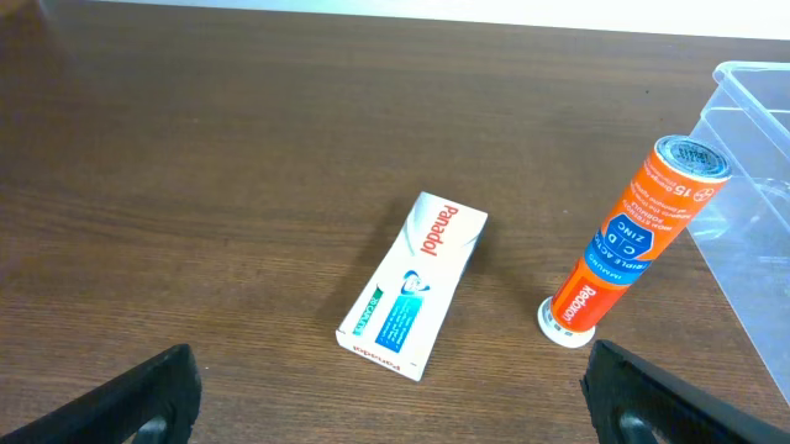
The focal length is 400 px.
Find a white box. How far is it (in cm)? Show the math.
Position in the image: (388, 331)
Endpoints: (378, 266), (451, 297)
Size in pixels = sqrt((451 - 378)^2 + (297 - 266)^2) = 79 px
True size: about 4.7 cm
Distance from the camera = focal length * true size / size in pixels = 400 * 4.7 / 79 = 23.8 cm
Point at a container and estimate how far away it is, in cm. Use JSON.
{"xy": [738, 228], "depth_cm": 26.2}
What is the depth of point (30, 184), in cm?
32.3
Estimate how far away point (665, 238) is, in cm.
16.7
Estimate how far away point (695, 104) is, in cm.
43.5
